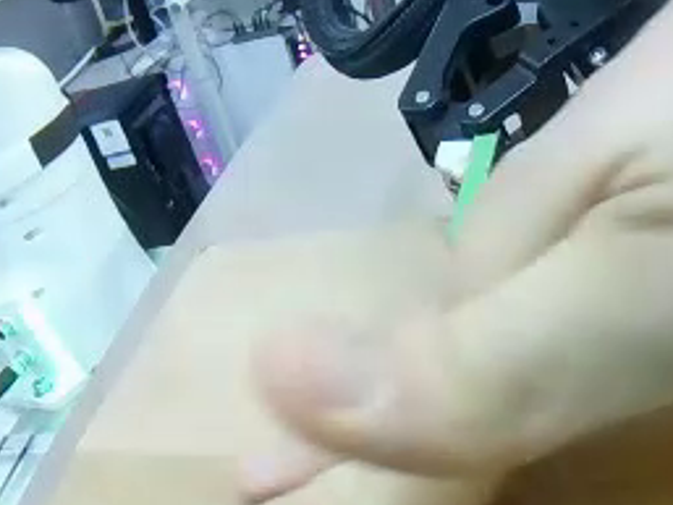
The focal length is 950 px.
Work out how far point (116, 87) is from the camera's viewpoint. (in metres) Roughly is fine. 2.16
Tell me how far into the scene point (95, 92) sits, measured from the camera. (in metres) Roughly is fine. 2.17
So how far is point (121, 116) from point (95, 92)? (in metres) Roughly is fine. 0.19
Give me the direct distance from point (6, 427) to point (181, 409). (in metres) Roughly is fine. 0.51
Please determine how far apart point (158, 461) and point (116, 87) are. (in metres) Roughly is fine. 2.02
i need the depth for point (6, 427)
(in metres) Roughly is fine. 0.72
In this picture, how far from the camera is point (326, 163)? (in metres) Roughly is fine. 0.60
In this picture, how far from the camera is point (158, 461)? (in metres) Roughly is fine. 0.25
